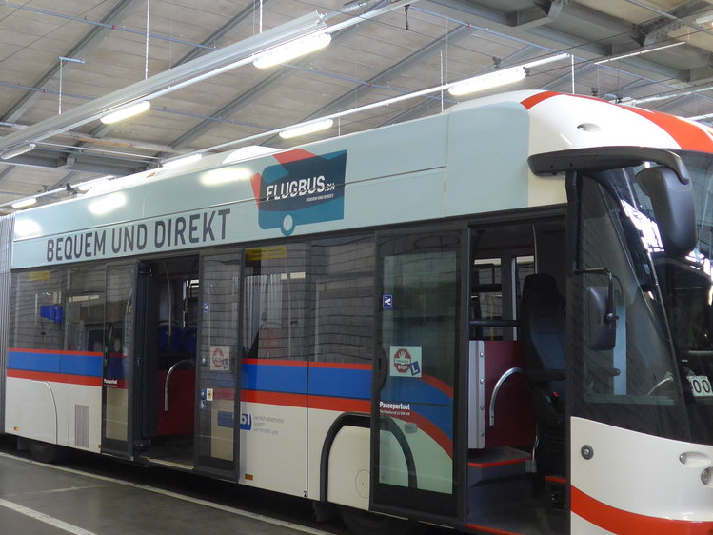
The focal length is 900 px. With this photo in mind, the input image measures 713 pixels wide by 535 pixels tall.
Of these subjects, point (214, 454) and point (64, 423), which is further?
point (64, 423)

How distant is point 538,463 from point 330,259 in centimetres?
218

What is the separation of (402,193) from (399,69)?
11303 millimetres

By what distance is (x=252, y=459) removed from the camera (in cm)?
763

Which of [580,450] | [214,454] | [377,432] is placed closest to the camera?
[580,450]

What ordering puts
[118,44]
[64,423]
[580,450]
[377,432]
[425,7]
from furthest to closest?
[118,44]
[425,7]
[64,423]
[377,432]
[580,450]

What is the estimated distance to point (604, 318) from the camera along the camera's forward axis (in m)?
5.10

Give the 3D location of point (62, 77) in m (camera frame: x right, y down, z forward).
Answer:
(-5.58, -3.60, 16.77)

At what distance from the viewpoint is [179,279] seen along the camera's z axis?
10.0m

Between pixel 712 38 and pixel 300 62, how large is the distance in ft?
23.6

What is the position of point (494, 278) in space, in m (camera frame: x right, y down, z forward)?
(1.24, 0.10, 8.15)

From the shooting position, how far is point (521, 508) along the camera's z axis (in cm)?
622

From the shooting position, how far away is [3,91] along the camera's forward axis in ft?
57.2

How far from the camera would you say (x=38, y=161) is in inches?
857

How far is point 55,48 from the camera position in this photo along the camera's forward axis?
15714 millimetres

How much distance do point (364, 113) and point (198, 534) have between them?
1450 centimetres

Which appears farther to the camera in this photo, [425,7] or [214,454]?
[425,7]

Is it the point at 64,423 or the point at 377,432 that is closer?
the point at 377,432

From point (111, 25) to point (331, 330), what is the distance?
9761 mm

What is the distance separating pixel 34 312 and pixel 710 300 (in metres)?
8.42

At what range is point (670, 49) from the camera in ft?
51.3

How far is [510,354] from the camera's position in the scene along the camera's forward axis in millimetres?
6518

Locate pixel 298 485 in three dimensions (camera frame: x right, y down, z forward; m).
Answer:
(-0.47, 1.76, 7.20)
